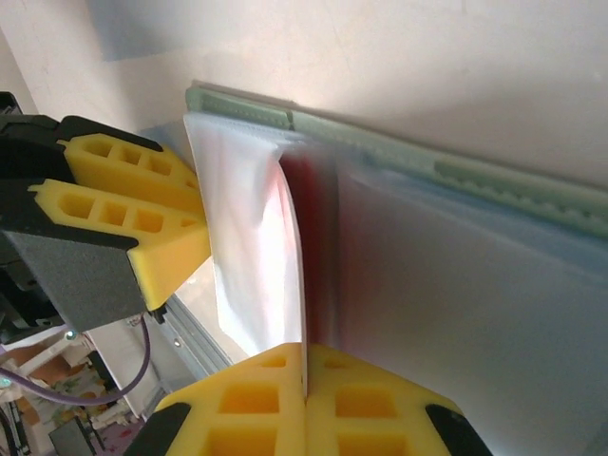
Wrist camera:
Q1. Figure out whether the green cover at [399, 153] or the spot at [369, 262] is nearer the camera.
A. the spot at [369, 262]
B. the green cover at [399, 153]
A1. B

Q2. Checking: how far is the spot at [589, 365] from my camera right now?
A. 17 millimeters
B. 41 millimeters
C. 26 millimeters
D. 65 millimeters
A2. D

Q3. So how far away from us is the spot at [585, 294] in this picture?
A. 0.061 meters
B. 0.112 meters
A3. A

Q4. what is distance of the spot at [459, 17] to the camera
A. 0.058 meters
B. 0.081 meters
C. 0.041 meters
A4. A

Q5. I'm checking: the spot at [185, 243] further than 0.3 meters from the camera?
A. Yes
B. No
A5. B

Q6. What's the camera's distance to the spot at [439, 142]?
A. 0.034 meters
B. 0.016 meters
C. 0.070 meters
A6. C

